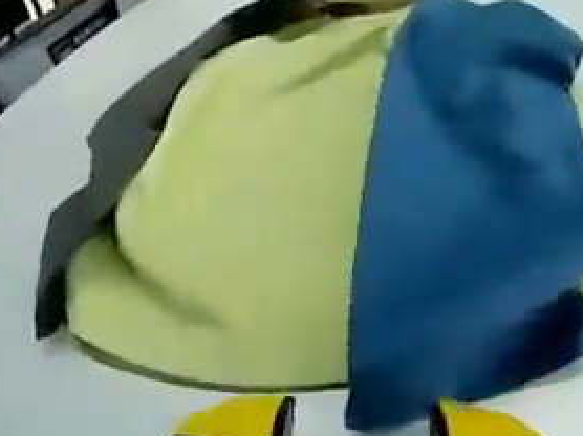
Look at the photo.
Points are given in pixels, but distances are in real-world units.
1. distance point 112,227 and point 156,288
~0.060m
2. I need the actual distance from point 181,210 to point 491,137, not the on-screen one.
~0.164m
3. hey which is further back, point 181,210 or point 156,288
point 181,210
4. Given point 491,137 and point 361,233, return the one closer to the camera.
point 361,233
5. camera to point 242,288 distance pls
~0.187m
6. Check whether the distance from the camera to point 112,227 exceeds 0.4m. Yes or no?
no
